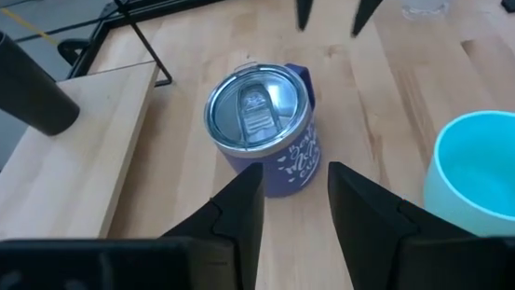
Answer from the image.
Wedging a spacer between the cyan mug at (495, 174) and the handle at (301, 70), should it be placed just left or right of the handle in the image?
right
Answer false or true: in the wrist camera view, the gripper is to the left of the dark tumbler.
false
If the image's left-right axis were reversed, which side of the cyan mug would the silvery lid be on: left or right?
right
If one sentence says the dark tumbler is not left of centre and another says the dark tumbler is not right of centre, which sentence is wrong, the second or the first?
the first
